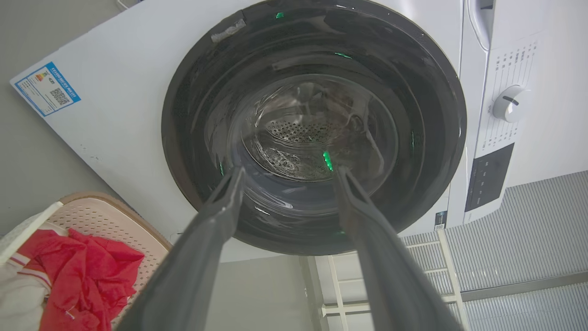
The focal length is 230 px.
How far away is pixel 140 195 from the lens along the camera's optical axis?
0.52 meters

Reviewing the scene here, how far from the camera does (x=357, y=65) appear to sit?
0.31 m

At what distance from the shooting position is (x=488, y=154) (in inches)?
17.13

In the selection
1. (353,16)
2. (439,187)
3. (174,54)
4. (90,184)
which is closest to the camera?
(353,16)

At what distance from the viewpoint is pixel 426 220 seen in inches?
20.87

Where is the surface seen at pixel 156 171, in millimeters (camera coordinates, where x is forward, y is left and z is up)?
(469, 286, -27)

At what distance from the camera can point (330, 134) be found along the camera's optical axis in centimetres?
44.5

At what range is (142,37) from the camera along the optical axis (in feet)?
1.04

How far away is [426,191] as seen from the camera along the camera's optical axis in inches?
15.98

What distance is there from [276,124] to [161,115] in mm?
202

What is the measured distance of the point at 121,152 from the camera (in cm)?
44.6

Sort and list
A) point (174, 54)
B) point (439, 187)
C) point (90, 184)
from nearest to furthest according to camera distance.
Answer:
point (174, 54)
point (439, 187)
point (90, 184)

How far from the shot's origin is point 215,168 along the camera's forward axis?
1.393 ft

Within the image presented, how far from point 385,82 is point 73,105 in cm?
53.4

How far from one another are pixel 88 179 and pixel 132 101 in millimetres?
259

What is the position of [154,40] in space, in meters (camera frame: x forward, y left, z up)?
(0.317, 0.200, 0.171)

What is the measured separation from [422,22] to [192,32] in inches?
12.25

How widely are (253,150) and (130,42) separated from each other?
264 mm

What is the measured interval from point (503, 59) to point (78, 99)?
708 millimetres

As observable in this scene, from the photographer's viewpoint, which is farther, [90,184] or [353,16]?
[90,184]

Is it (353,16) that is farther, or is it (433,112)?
(433,112)

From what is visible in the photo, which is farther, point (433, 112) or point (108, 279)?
point (108, 279)

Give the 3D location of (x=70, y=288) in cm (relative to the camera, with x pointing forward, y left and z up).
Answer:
(35.0, 37.1, -21.8)
